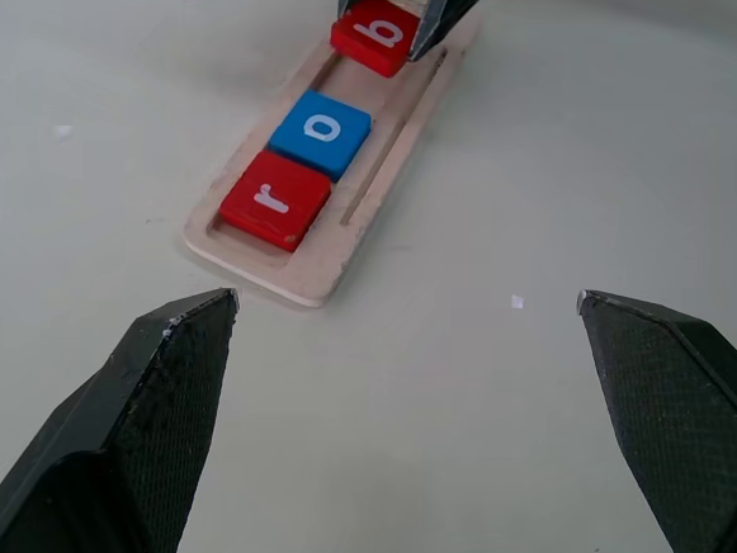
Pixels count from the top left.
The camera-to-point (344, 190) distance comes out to 18.8 centimeters.
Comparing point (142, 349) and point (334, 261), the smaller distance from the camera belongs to point (142, 349).
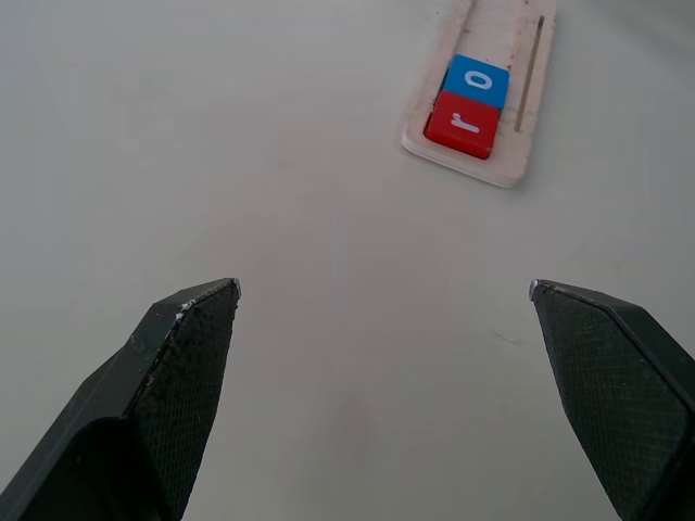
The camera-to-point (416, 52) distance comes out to 22.7 centimeters.
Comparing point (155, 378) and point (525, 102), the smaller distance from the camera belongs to point (155, 378).
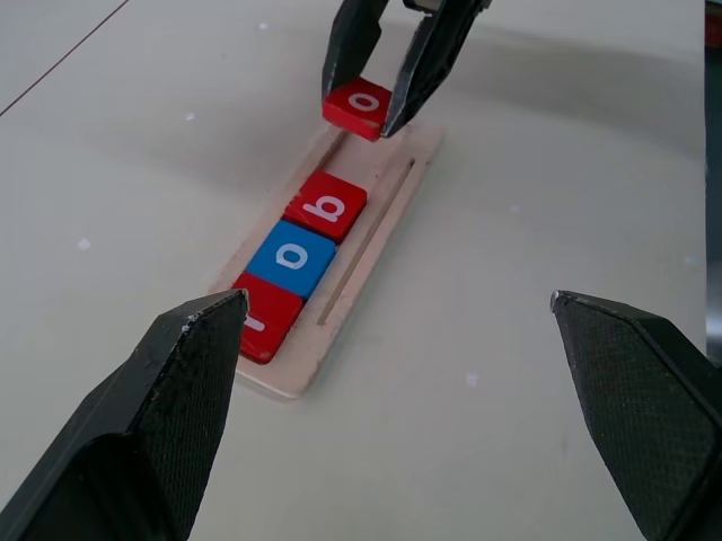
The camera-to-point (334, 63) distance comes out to 20.3 centimeters.
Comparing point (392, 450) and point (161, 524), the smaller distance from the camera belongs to point (161, 524).
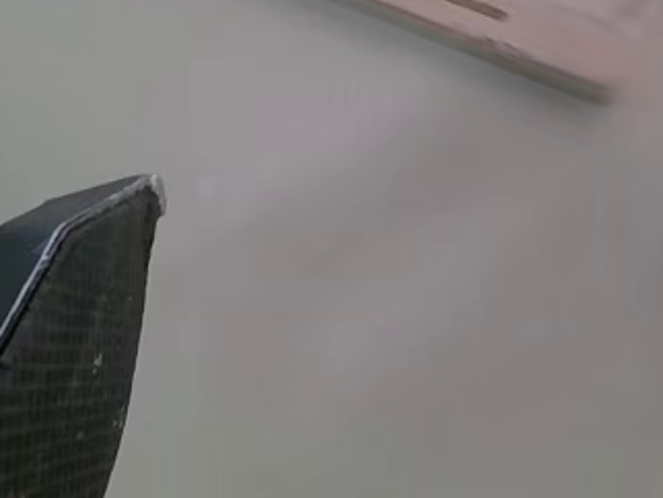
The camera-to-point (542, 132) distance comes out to 17.7 centimeters.
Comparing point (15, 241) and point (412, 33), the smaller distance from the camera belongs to point (15, 241).
